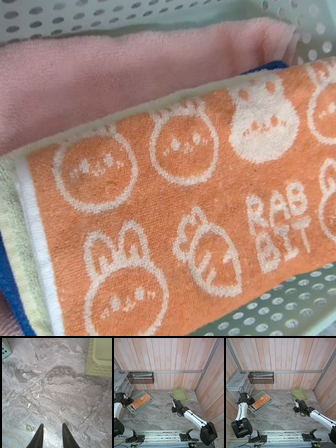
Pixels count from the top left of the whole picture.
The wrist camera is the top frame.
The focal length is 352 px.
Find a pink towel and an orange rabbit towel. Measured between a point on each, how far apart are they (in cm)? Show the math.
Pink towel: pixel (40, 81), depth ≈ 23.9 cm
Orange rabbit towel: pixel (209, 211), depth ≈ 23.2 cm
Gap in the image plane ≈ 14.0 cm
Depth gap = 23.9 - 23.2 = 0.7 cm
Total distance = √(gap in the image plane² + depth gap²) = √(14.0² + 0.7²) = 14.0 cm
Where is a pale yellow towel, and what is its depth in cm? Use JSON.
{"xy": [23, 249], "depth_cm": 19.0}
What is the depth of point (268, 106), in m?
0.24
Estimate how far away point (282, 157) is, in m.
0.25
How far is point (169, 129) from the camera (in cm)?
22.4
